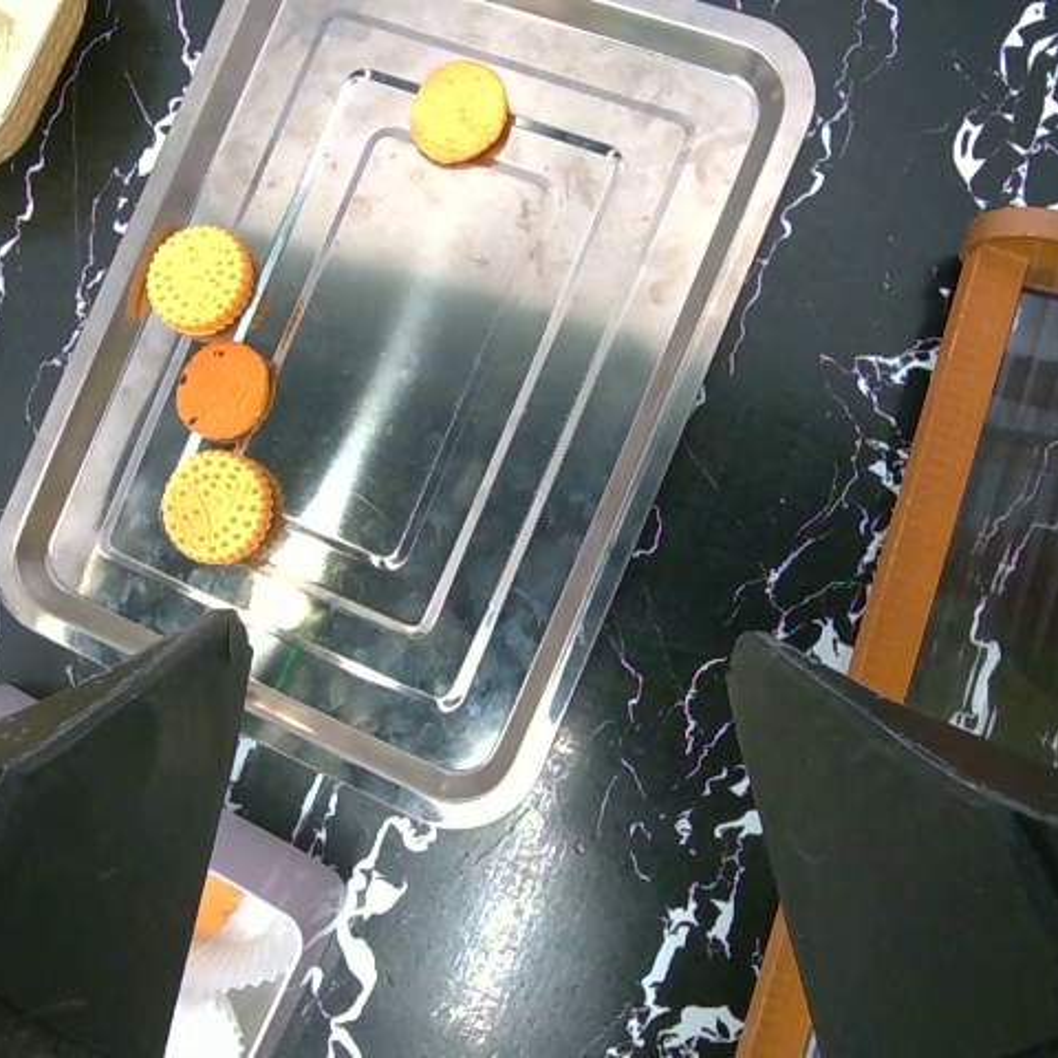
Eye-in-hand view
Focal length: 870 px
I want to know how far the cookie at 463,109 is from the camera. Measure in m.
0.364 m
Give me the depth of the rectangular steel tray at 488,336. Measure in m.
0.363 m
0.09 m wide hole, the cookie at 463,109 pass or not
yes
